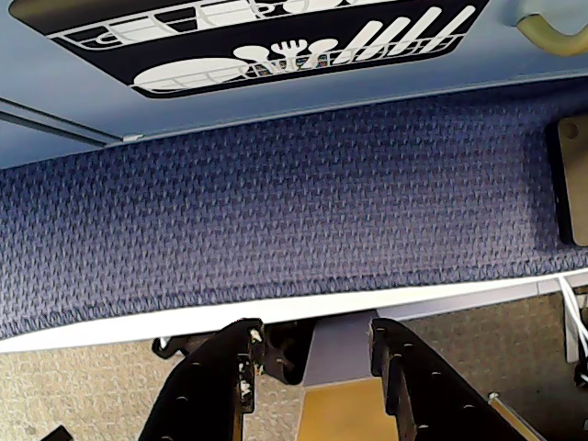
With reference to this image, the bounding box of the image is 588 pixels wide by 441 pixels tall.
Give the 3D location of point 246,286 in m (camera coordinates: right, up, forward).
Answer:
(-0.039, -0.039, 0.341)

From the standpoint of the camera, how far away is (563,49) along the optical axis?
0.225m

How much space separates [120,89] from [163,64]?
32 millimetres

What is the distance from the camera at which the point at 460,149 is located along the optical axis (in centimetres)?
33.3

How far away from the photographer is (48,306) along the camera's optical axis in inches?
13.84

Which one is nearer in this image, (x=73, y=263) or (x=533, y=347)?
(x=73, y=263)

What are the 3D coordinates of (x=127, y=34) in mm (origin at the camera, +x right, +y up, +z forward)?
(-60, 58, 187)

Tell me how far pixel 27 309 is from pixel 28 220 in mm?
54

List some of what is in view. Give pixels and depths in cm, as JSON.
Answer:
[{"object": "dishwasher door panel", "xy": [258, 41], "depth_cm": 21.1}]

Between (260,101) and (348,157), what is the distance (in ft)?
0.215

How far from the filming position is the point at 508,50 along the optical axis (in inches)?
10.30

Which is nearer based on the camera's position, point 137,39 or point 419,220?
point 137,39

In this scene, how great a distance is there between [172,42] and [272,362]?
0.364 meters

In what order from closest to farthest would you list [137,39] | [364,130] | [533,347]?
[137,39] < [364,130] < [533,347]

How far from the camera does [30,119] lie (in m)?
0.256

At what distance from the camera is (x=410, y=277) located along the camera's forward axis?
0.338m

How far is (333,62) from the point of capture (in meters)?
0.247

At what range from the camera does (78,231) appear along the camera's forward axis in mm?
345
